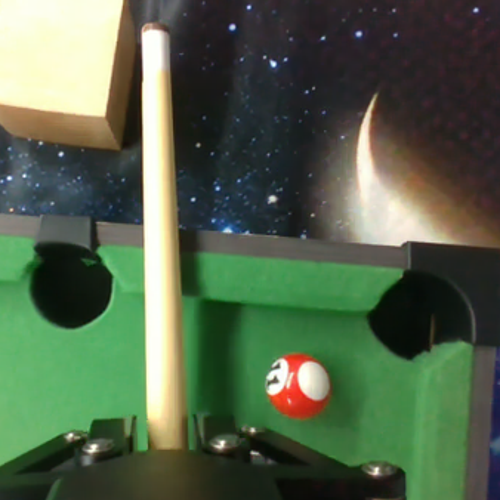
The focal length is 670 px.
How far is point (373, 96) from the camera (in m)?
0.343
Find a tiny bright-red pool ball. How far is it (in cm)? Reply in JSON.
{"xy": [296, 380], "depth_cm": 25.4}
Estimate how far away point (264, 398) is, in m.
0.275
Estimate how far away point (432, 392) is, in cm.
26.2
